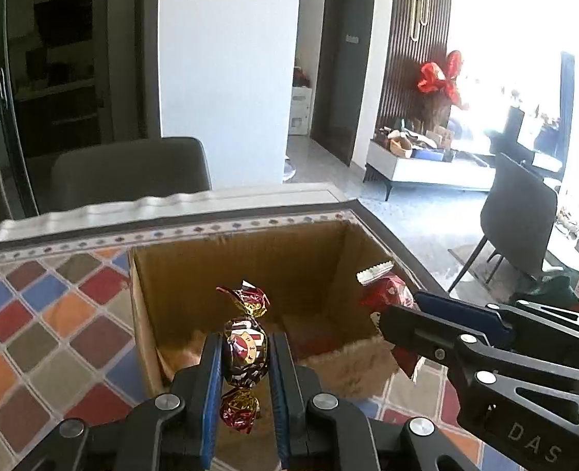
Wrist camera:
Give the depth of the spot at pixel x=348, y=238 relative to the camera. Along the camera's viewing axis, the spot at pixel x=348, y=238 is 34.7 centimetres out.
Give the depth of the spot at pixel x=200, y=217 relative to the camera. Along the camera's viewing axis, the spot at pixel x=200, y=217 is 59.5 centimetres out.
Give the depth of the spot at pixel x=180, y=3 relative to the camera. Along the camera's viewing axis, the spot at pixel x=180, y=3 is 96.6 centimetres out.
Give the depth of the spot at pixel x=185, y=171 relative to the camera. Along the camera's viewing axis, the spot at pixel x=185, y=171 is 67.7 centimetres out.
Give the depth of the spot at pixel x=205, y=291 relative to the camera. Along the camera's viewing axis, the spot at pixel x=205, y=291 is 31.1 centimetres out.
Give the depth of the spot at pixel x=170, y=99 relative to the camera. Along the camera's viewing axis, the spot at pixel x=170, y=99 is 118.4 centimetres out.
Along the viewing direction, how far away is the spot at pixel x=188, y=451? The spot at pixel x=188, y=451 appears at a camera distance of 6.0 centimetres.
